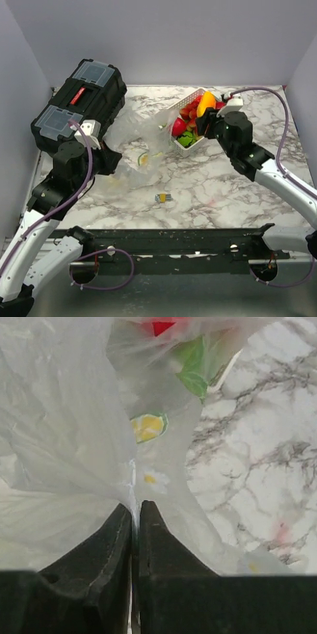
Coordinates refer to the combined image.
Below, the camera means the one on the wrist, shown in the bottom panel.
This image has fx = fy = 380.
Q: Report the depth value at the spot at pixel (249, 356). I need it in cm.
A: Approx. 60 cm.
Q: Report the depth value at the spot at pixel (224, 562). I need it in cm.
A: Approx. 47 cm.
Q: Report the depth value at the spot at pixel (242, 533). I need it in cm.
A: Approx. 50 cm.
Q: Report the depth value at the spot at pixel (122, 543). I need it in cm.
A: Approx. 10 cm.
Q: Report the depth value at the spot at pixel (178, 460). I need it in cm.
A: Approx. 49 cm.
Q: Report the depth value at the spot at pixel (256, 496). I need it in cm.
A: Approx. 53 cm.
